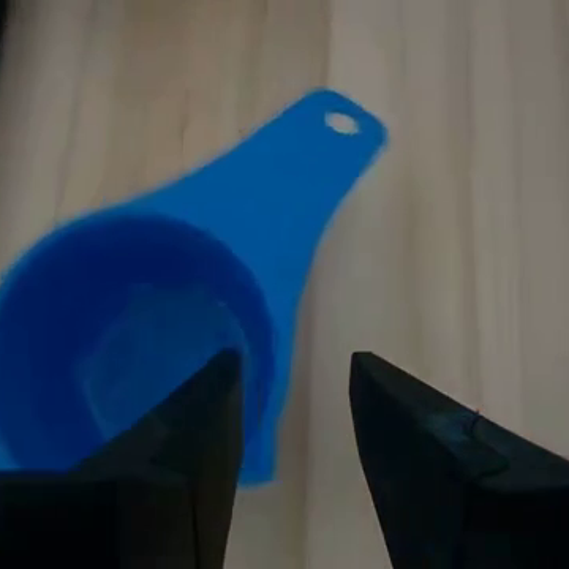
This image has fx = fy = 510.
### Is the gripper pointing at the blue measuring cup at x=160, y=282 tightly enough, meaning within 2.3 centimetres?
No

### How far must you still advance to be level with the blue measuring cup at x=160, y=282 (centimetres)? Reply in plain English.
Depth-wise, along the approach, the blue measuring cup at x=160, y=282 lies in front of the fingers by 5.4 centimetres.

